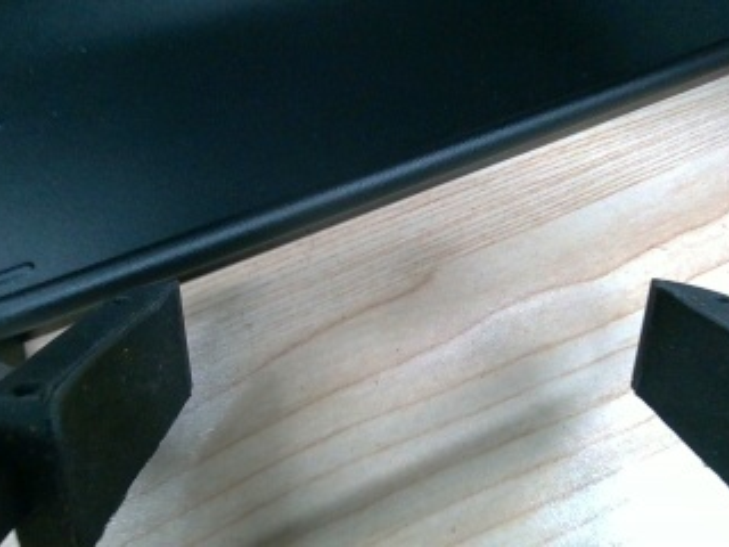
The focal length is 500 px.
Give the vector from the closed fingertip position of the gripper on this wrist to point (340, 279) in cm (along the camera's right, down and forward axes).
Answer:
(-1.7, -0.6, 4.0)

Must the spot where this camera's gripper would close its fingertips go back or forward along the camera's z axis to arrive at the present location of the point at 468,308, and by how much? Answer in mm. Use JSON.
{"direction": "forward", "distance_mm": 36}

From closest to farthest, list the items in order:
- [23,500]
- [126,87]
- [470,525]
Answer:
1. [23,500]
2. [470,525]
3. [126,87]

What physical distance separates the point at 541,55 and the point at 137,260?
14.3 cm

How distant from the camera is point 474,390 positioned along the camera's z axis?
0.14 meters

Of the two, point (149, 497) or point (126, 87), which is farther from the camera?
point (126, 87)

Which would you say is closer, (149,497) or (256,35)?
(149,497)

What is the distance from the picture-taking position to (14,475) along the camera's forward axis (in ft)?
0.20

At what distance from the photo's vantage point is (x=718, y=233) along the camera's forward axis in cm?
16.2

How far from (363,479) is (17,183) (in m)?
0.13

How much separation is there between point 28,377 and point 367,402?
3.51 inches

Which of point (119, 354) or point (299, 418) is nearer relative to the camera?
point (119, 354)

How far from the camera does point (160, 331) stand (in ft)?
0.28

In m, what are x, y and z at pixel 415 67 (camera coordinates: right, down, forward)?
(0.017, -0.068, 0.163)

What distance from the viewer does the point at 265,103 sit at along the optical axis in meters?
0.16

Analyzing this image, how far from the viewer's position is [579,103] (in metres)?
0.16

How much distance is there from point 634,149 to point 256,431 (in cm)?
16.0

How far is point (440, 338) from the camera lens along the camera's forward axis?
0.478ft

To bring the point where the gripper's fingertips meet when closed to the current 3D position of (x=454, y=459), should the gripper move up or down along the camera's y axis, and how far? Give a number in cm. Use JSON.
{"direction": "down", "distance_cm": 4.2}

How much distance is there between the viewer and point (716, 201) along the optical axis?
16.8cm

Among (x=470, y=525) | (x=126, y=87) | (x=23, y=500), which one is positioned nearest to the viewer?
(x=23, y=500)

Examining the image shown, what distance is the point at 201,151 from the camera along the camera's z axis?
0.15 m

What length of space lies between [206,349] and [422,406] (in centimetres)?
6.4

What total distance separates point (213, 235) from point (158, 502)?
7.1cm

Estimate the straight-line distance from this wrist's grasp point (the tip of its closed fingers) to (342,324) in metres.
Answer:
0.04

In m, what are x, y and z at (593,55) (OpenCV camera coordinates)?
(0.077, -0.073, 0.166)

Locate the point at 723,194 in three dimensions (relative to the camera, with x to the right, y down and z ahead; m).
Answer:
(0.123, -0.027, 0.169)
